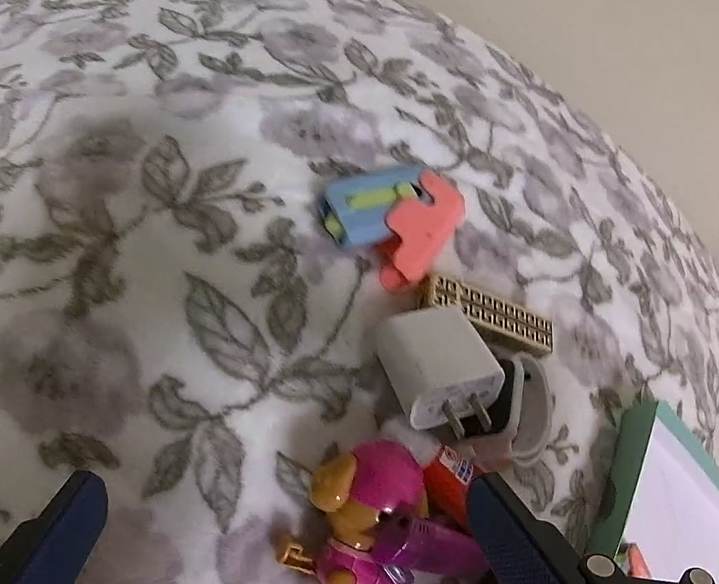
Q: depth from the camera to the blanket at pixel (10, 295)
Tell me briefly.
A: Depth: 14.7cm.
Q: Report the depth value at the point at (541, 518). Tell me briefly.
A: Looks like 18.7cm.
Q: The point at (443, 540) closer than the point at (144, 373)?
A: Yes.
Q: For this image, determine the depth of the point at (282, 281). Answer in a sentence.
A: Its depth is about 19.4cm.
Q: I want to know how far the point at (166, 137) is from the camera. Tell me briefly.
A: About 20.9cm.
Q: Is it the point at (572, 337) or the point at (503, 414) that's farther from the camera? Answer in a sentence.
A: The point at (572, 337) is deeper.
